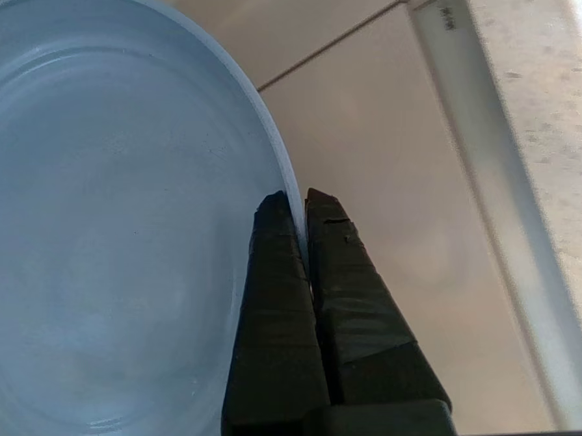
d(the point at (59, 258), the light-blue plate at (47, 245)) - 0.9 cm
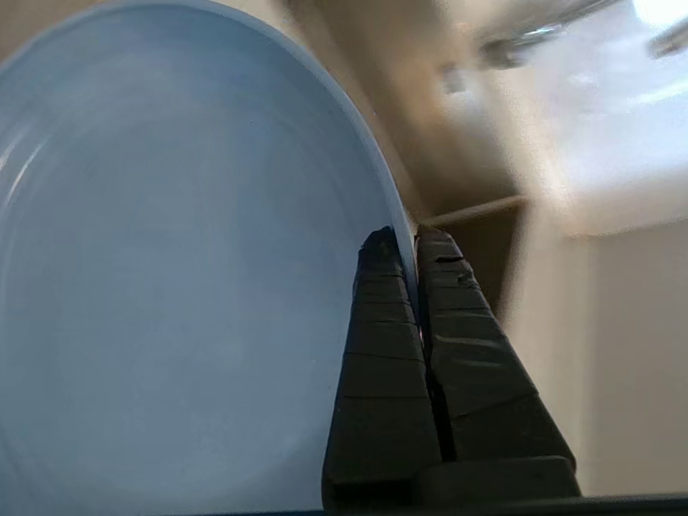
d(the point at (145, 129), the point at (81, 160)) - 3.2 cm
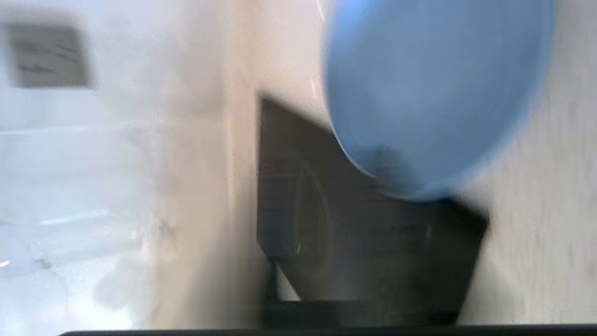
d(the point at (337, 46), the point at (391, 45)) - 5.5 cm
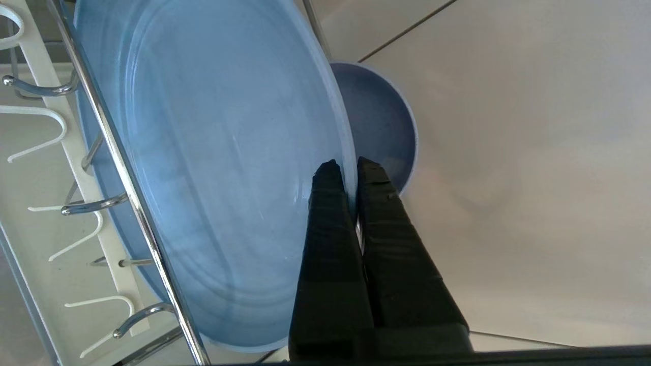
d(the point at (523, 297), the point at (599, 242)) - 8.6 cm
